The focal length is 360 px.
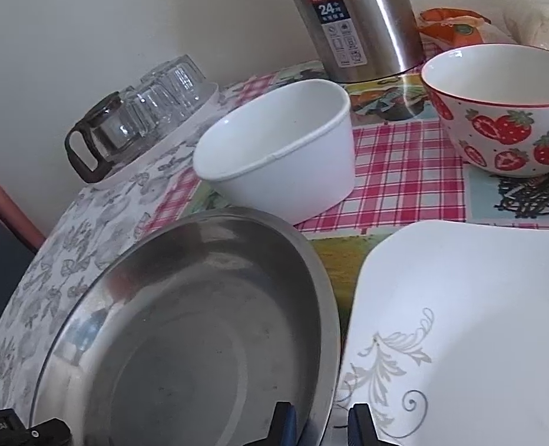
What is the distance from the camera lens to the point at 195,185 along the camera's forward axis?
0.366m

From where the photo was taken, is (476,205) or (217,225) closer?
(476,205)

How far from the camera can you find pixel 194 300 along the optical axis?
0.748ft

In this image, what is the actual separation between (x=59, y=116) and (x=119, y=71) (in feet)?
0.929

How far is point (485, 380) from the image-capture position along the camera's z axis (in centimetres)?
11.5

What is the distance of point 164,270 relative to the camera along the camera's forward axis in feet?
0.822

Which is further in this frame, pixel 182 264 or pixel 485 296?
pixel 182 264

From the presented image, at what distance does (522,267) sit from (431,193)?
0.092 metres

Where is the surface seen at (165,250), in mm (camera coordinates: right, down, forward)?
(-77, 16, 249)

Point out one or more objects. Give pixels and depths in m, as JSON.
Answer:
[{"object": "round steel plate", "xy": [194, 362], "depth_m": 0.194}, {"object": "strawberry bowl", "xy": [506, 121], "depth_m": 0.157}, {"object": "pink checked tablecloth", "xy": [400, 150], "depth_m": 0.261}, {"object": "plain white bowl", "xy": [282, 156], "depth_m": 0.201}, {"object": "white square plate", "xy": [547, 374], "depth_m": 0.103}]

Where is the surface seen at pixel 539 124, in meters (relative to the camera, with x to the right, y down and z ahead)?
(0.132, -0.062, 0.148)

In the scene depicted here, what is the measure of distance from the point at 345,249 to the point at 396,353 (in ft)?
0.281

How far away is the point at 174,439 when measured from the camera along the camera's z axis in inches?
6.46

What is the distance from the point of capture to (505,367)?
0.114m

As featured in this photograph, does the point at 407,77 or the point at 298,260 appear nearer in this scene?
the point at 298,260

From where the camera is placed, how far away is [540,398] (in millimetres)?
99

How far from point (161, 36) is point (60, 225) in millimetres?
386

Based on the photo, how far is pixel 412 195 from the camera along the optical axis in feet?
0.723
